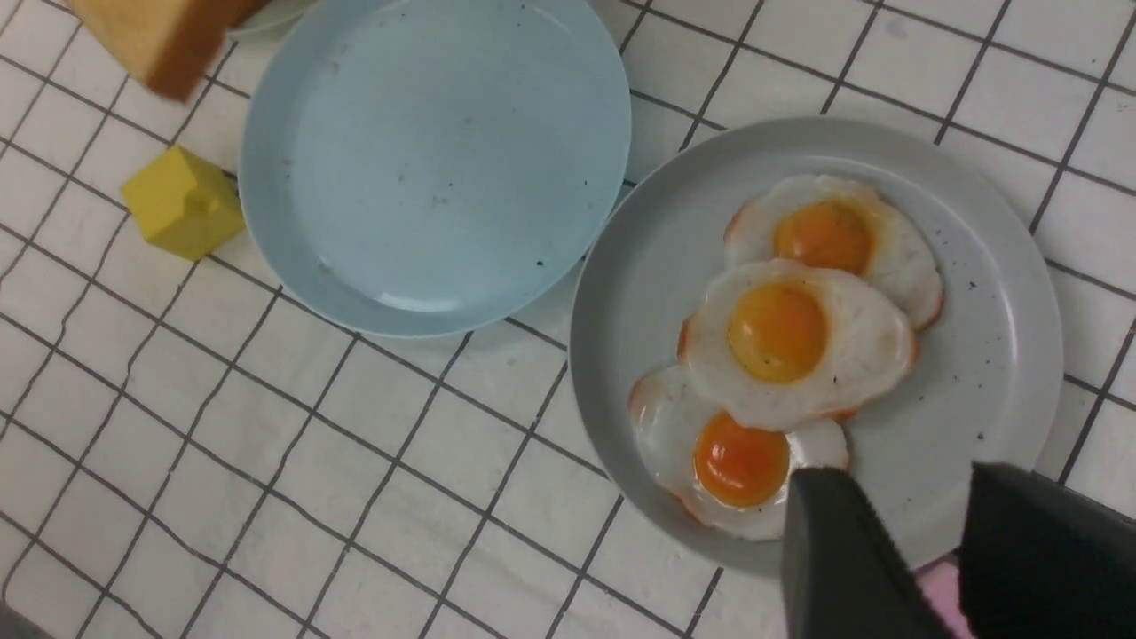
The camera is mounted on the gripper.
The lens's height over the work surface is 33.7 centimetres.
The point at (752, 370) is 1.8 centimetres above the work surface.
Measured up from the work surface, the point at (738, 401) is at 1.7 centimetres.
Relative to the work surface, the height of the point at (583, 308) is 1.8 centimetres.
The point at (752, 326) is 2.1 centimetres above the work surface.
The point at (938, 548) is 1.7 centimetres above the work surface.
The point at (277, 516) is 0.0 centimetres above the work surface.
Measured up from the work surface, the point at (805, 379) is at 1.9 centimetres.
